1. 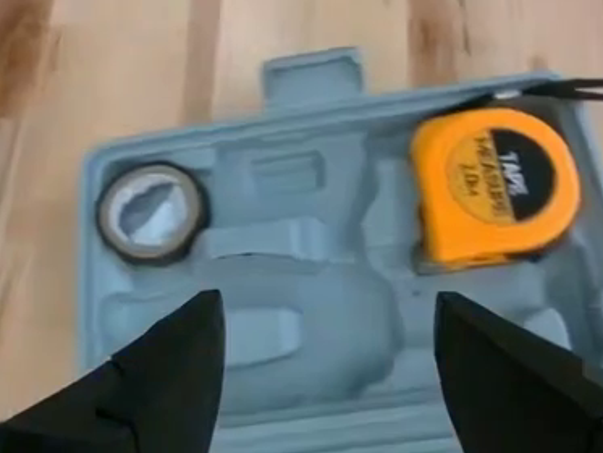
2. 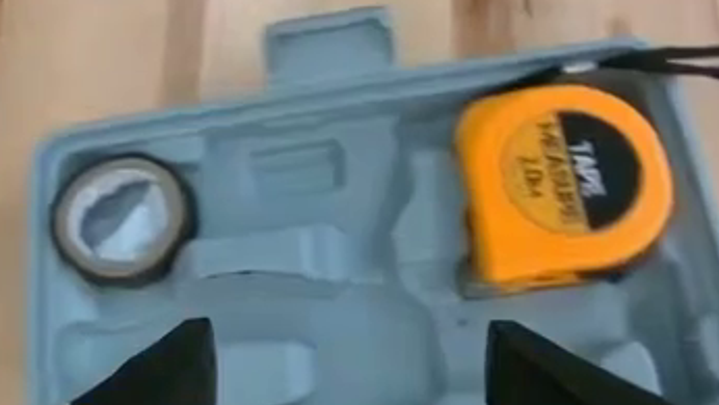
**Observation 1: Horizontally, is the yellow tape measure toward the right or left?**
right

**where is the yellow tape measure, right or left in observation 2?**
right

